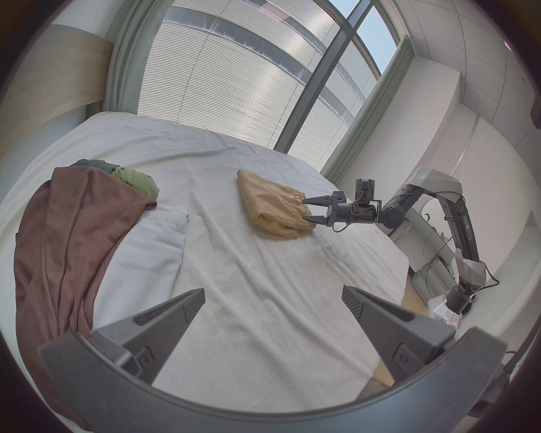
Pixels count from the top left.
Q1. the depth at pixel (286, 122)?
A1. about 53.0 in

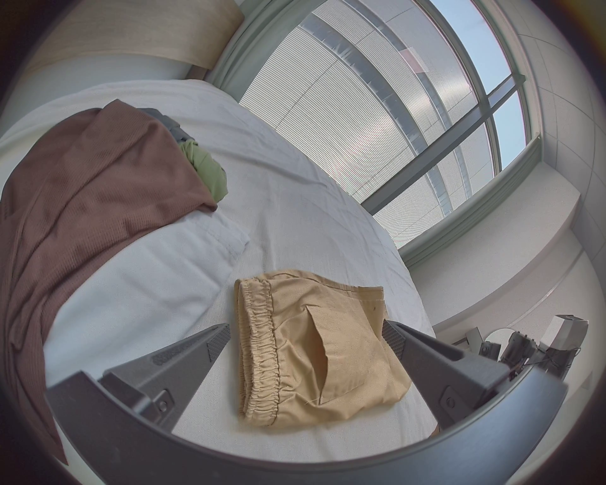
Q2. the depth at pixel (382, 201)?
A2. about 53.1 in

